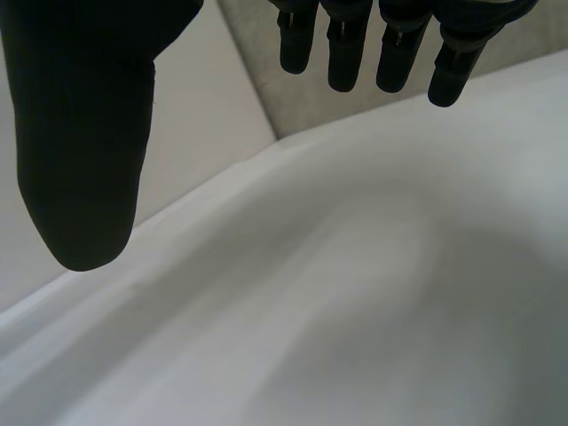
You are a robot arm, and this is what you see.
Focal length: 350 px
Of the point at (x=162, y=186) and the point at (x=240, y=54), the one sitting further away is the point at (x=240, y=54).
The distance between the camera and the point at (x=217, y=43) comes out to 0.705 m.
The range from the camera to the point at (x=253, y=34) is 0.717 m.
In this image, the depth of the point at (x=18, y=241) is roughly 0.455 m.
The depth of the point at (x=205, y=114) is 0.687 m.
